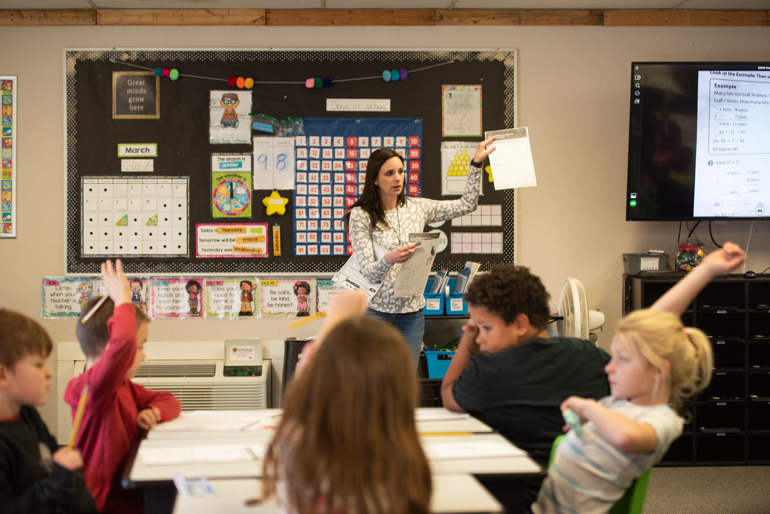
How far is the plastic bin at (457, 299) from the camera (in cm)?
339.8
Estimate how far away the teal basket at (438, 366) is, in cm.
331.2
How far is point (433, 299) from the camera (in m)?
3.39
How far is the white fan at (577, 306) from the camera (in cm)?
316.0
